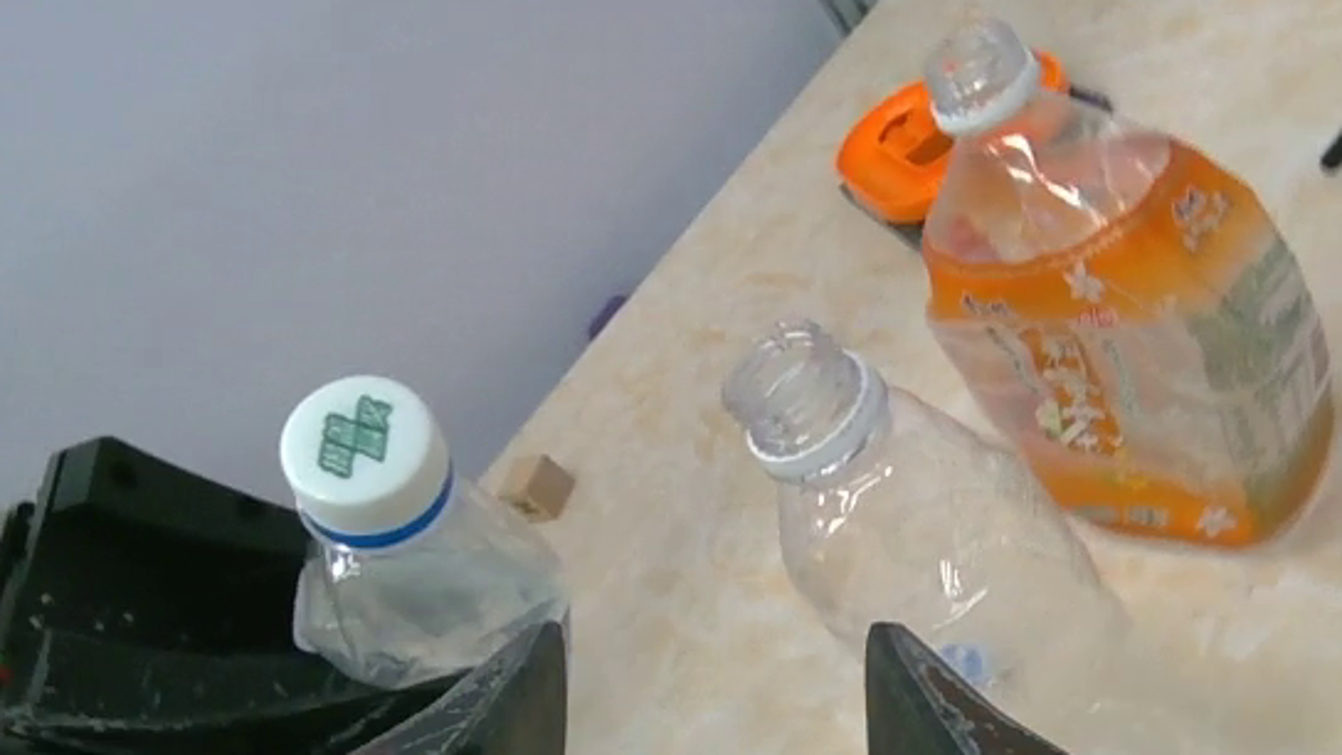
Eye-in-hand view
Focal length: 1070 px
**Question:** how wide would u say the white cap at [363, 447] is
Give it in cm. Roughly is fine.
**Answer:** 3 cm

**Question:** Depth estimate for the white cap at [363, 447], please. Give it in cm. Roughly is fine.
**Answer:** 20 cm

